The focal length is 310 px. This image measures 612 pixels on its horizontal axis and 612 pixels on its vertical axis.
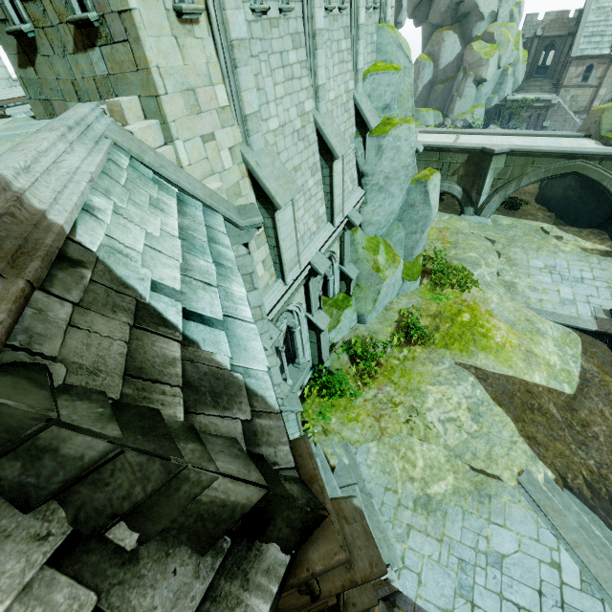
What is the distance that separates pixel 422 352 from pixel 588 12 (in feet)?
168

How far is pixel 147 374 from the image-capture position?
72.4 inches

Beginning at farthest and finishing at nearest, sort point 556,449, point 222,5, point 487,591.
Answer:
point 556,449 > point 487,591 > point 222,5

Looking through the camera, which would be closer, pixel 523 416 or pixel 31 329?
pixel 31 329

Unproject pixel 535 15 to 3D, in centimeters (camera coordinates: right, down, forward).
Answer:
(2940, -3726, 3928)

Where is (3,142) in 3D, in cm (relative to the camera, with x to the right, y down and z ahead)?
(-466, -251, 471)

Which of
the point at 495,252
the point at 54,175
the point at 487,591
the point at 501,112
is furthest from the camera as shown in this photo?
the point at 501,112

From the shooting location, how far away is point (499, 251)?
64.4 feet

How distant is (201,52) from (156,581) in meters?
6.60

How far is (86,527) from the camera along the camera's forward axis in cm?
125

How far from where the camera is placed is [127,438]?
1.39m

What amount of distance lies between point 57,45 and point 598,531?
56.8 ft

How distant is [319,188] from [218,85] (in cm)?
459

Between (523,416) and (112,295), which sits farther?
(523,416)

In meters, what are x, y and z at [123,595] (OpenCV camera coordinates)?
(-0.76, 1.21, 1.28)

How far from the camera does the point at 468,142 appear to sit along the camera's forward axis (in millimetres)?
21453

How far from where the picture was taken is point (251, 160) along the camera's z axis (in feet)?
20.8

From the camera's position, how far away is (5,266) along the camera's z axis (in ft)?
5.26

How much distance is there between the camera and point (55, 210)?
7.32 ft

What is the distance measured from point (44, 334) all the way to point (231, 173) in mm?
5388

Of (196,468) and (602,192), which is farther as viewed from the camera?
(602,192)

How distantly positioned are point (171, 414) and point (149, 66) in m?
5.01

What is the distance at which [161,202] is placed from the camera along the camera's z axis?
3840mm
